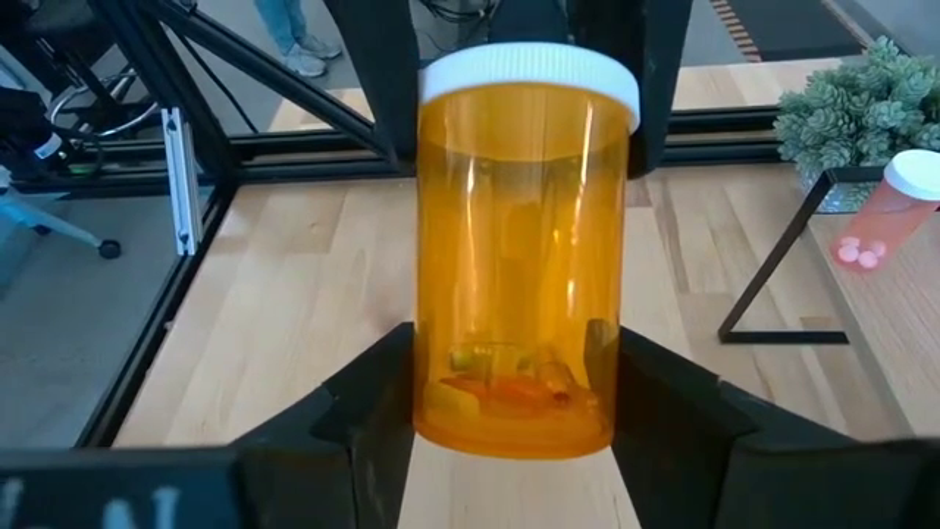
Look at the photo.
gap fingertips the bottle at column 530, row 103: 5.4 centimeters.
